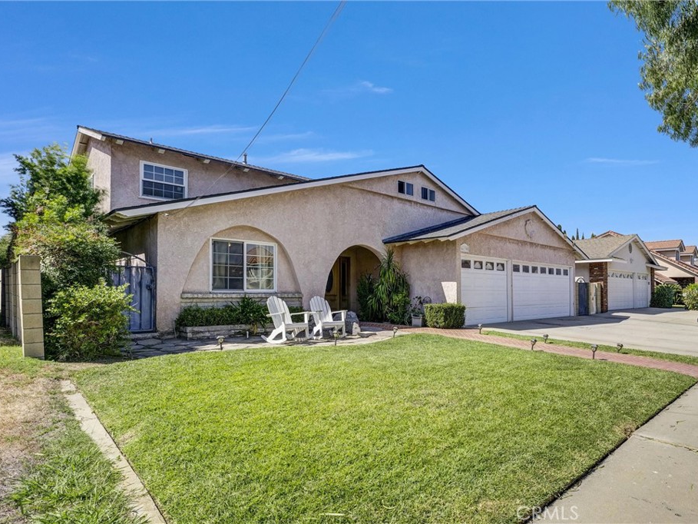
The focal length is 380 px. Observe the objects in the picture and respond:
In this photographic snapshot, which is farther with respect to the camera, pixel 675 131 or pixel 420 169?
pixel 420 169

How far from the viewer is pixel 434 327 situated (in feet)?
41.7

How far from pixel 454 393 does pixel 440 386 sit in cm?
35

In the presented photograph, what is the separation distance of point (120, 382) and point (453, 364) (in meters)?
5.27

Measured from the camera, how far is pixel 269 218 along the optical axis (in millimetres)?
11897

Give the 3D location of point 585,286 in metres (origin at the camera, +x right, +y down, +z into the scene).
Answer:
(12.58, 1.28, 20.09)

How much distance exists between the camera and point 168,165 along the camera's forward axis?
13850mm

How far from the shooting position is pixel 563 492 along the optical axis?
2977 mm

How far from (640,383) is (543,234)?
12587 millimetres

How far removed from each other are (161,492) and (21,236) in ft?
28.9

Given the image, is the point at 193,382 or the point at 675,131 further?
the point at 675,131

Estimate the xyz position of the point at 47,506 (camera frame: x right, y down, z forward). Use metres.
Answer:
(-2.12, 1.72, 2.77)

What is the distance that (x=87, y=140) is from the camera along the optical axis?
14733mm

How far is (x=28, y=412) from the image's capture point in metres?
4.48

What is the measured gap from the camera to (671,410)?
496 cm

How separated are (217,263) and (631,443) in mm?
10097

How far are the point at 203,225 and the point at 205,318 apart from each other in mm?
2532

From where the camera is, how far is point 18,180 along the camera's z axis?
1523cm

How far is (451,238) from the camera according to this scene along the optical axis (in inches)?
510

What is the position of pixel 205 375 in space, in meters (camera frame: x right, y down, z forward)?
(-2.19, 1.73, 5.95)

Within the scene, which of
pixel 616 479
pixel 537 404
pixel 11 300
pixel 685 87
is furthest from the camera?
pixel 11 300

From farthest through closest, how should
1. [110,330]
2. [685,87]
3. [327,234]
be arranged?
[327,234] > [110,330] > [685,87]

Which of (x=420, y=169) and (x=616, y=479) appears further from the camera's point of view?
(x=420, y=169)
